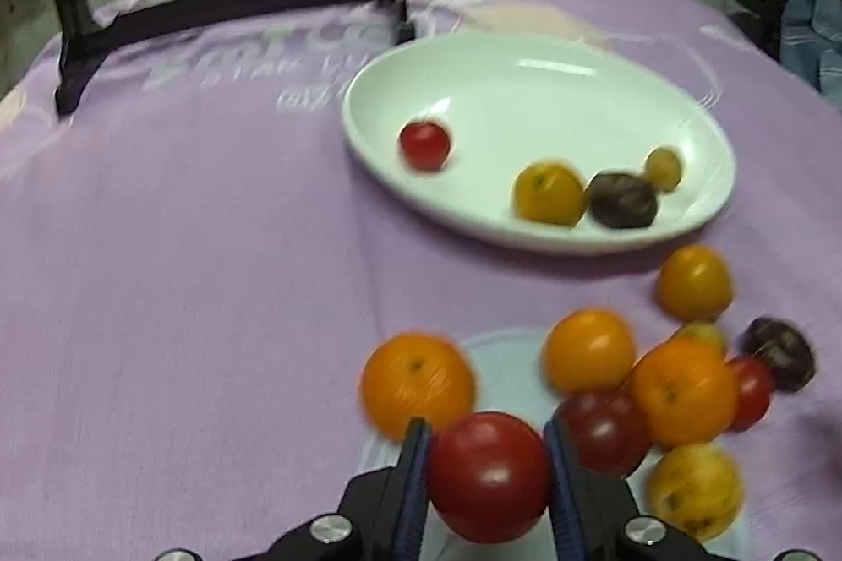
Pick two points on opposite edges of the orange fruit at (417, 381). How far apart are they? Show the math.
Physical span ≈ 4.2 cm
Edges: (361, 400), (468, 365)
Span in pixels = √((468 − 361)² + (400 − 365)²) = 113 px
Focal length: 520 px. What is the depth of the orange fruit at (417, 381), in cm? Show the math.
Distance = focal length × physical span ÷ span in pixels = 520 × 4.2 ÷ 113 = 19.3 cm
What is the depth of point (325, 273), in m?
0.25
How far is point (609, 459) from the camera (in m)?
0.17
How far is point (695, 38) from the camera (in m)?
0.50
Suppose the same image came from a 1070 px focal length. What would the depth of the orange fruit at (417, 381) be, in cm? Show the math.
Distance = focal length × physical span ÷ span in pixels = 1070 × 4.2 ÷ 113 = 39.8 cm
